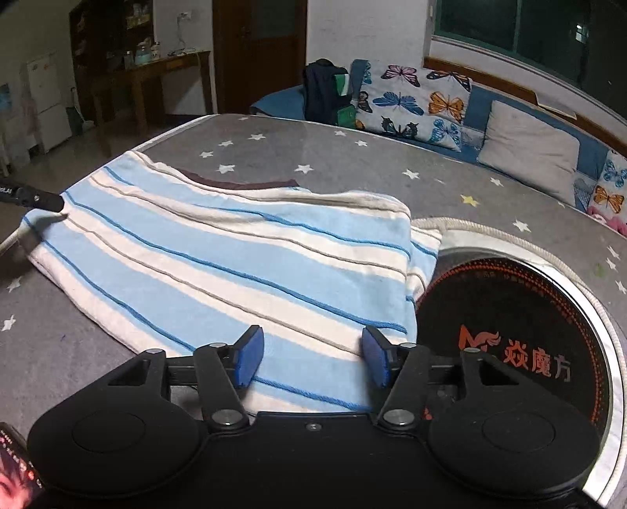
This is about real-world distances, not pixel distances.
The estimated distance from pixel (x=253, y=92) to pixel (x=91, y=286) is 2.5 m.
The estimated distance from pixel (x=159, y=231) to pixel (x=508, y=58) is 2.4 m.
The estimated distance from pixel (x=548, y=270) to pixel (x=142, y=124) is 2.2 m.
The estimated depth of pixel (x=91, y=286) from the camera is 0.2 m.
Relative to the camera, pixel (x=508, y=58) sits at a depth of 1.4 m.
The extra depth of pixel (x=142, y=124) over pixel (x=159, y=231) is 1.4 m.
